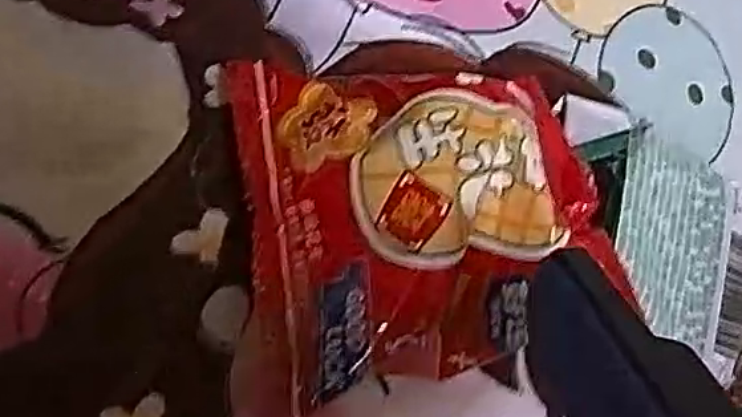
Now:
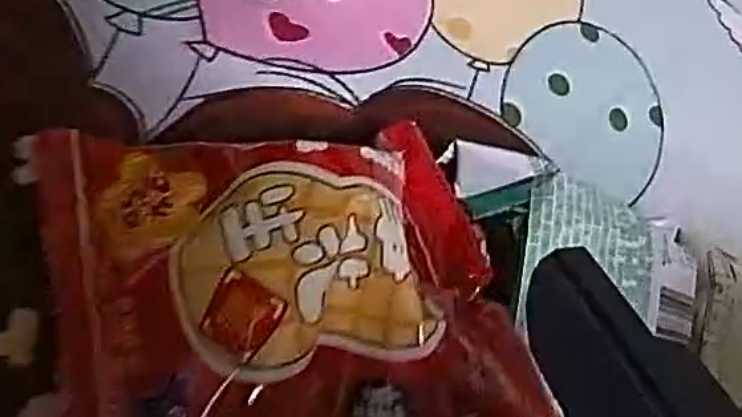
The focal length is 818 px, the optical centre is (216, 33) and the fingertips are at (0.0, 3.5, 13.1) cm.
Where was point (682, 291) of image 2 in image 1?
out of view
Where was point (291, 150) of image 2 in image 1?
[452, 81]
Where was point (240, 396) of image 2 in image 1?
[409, 280]
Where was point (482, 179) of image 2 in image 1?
[586, 130]
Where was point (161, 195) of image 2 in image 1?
[339, 117]
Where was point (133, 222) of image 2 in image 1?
[313, 139]
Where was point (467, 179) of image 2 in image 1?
[574, 129]
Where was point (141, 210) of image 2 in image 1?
[321, 129]
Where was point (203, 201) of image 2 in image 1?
[376, 122]
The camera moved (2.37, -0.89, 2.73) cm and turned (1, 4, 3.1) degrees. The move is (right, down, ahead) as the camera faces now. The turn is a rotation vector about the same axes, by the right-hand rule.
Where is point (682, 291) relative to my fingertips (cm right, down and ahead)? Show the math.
Match in image 1: out of view, so can't triangulate
Depth ~ 15.7 cm
Right of the camera ~ 10.6 cm
Down from the camera ~ 5.8 cm
Offset = (right, down, depth) - fingertips = (10.6, 5.8, 15.7) - (0.0, 3.5, 13.1) = (10.6, 2.3, 2.6) cm
Between the fingers? no
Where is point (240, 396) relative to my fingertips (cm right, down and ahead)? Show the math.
Match in image 1: (409, 280)
Lens distortion: too large to triangulate
Depth ~ 11.3 cm
Right of the camera ~ 0.4 cm
Down from the camera ~ 5.4 cm
Offset = (right, down, depth) - fingertips = (0.4, 5.4, 11.3) - (0.0, 3.5, 13.1) = (0.4, 1.9, -1.8) cm
Between the fingers? maybe
